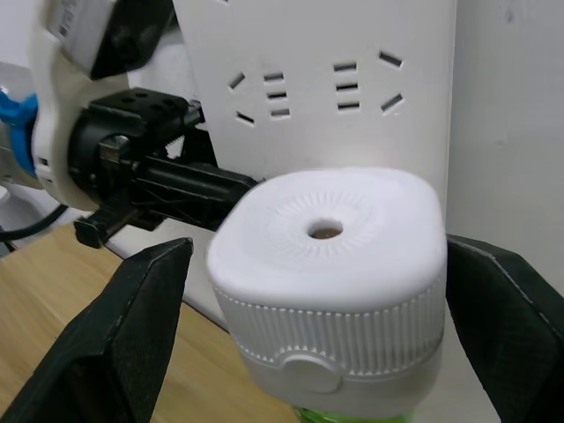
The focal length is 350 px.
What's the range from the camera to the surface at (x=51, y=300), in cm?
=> 44.0 centimeters
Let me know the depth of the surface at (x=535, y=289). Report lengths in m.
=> 0.065 meters
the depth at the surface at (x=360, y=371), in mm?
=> 76 millimeters
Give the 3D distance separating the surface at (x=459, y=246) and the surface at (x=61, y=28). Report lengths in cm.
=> 15.7 centimeters
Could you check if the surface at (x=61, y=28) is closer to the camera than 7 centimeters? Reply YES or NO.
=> NO
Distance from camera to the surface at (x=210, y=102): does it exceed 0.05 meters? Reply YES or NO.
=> YES
